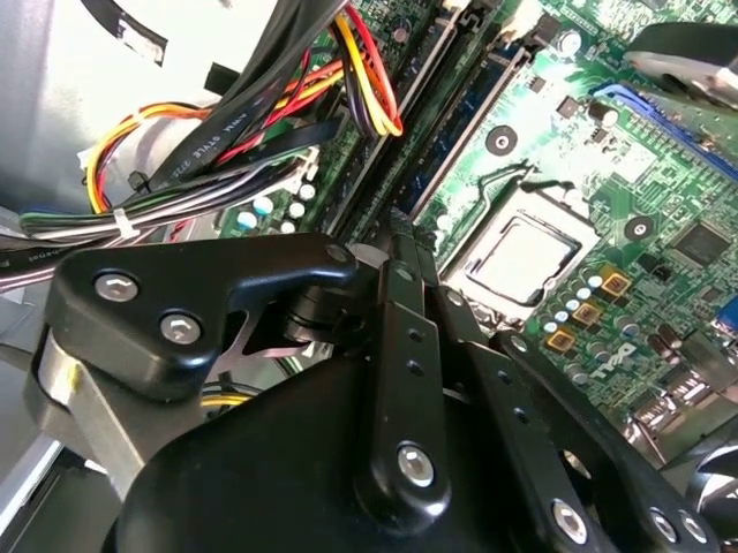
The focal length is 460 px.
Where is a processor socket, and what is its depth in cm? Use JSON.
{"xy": [532, 241], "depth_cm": 19.0}
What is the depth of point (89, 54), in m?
0.17
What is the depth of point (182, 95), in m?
0.18
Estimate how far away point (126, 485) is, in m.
0.06
